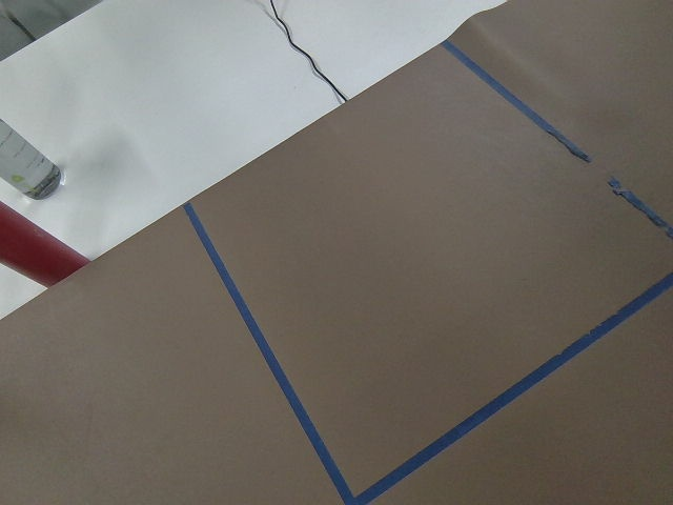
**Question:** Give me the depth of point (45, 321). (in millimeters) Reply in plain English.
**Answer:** From where the picture was taken, point (45, 321) is about 586 mm away.

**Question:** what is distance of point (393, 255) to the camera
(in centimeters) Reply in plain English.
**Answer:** From the lens, point (393, 255) is about 53.4 cm away.

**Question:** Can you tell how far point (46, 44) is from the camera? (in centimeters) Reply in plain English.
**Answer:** Seen from the camera, point (46, 44) lies at a depth of 101.7 cm.

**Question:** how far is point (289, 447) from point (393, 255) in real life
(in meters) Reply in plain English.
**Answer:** As the crow flies, point (393, 255) to point (289, 447) is 0.223 m.

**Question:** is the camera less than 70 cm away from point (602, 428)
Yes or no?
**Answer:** Yes.

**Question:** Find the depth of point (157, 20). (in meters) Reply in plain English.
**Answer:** Point (157, 20) is at a depth of 0.976 m.

